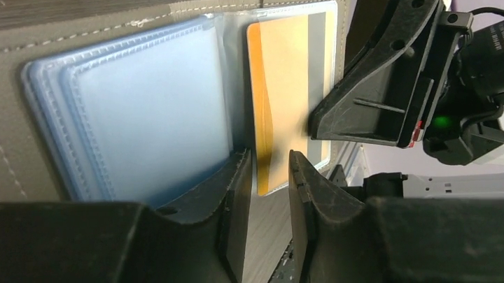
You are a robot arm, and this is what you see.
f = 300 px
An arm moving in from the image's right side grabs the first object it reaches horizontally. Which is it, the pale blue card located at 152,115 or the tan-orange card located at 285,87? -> the tan-orange card
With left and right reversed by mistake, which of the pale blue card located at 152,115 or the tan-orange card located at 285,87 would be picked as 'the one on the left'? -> the tan-orange card
